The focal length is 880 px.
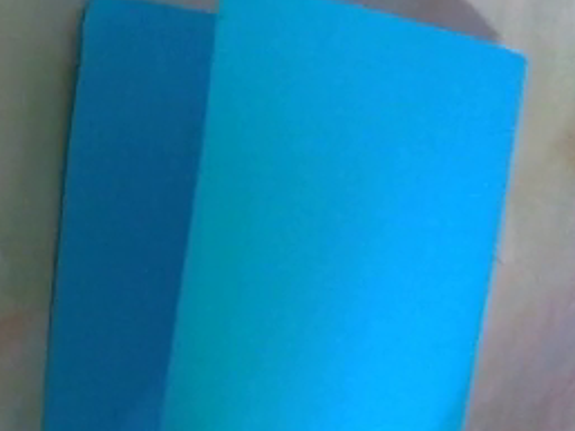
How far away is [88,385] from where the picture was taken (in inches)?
3.61

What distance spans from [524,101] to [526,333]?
0.06 meters

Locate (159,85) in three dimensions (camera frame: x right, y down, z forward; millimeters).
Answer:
(-13, -13, 88)

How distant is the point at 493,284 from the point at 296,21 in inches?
4.32

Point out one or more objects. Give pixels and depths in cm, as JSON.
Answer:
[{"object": "paper", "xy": [294, 380], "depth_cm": 10.6}]

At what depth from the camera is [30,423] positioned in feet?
0.30

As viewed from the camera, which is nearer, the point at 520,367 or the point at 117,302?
the point at 117,302

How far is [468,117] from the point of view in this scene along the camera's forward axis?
5.18 inches

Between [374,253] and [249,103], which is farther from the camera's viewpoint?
[374,253]

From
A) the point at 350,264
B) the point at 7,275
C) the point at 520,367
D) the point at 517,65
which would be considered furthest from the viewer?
the point at 520,367

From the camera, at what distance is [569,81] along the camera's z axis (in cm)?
20.0

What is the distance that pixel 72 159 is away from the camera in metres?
0.09

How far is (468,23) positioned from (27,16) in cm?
9.2

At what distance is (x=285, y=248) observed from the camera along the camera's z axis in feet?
0.33

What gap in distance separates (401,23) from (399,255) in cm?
3.0

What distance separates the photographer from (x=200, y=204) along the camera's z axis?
88 millimetres

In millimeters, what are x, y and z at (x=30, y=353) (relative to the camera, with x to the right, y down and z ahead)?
(-28, 15, 91)

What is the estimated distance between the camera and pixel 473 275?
0.14 m
